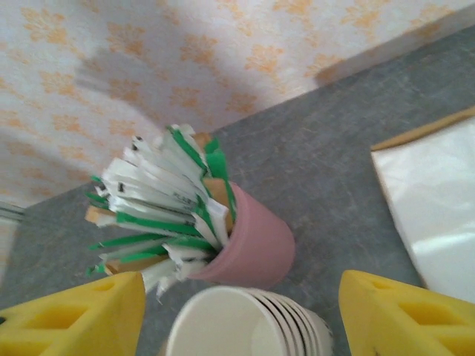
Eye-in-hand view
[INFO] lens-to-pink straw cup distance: 30 centimeters
